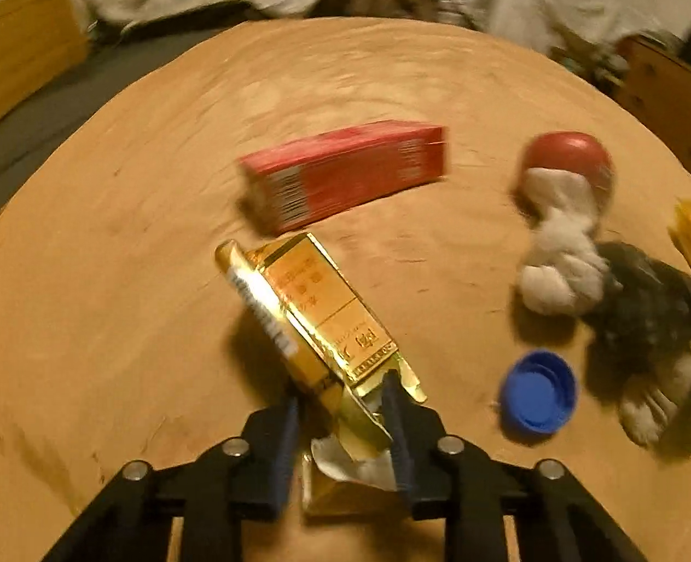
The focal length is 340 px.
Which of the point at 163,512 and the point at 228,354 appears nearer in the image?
the point at 163,512

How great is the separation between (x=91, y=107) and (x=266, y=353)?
61.6cm

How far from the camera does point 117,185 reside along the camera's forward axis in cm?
22.9

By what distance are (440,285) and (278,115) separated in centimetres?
24.1

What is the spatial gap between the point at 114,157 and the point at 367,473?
1.152ft

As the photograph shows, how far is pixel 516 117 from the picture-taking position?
34.5 cm

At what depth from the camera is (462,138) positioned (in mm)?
281

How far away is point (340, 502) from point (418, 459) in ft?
0.14

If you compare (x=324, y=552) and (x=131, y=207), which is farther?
(x=131, y=207)

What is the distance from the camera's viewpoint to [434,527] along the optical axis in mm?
97

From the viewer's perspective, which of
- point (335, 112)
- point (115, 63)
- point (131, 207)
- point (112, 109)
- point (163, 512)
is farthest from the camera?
point (115, 63)

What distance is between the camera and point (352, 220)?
0.19 metres

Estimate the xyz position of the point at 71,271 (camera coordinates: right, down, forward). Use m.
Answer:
(-0.183, -0.010, 0.169)

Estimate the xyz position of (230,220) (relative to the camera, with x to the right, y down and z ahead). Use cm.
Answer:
(-7.0, -3.8, 19.6)

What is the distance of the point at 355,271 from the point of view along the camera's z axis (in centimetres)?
17.1

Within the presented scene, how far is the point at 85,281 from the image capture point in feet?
0.54

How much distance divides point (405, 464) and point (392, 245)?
12.8cm

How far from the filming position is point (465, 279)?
17.1 centimetres

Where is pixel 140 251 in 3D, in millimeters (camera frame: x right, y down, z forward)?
(-127, -20, 180)

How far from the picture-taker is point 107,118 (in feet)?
1.15

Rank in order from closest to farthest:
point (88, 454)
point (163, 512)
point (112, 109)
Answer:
1. point (163, 512)
2. point (88, 454)
3. point (112, 109)

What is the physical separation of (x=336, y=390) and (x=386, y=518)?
0.06 metres

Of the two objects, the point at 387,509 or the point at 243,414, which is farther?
the point at 243,414
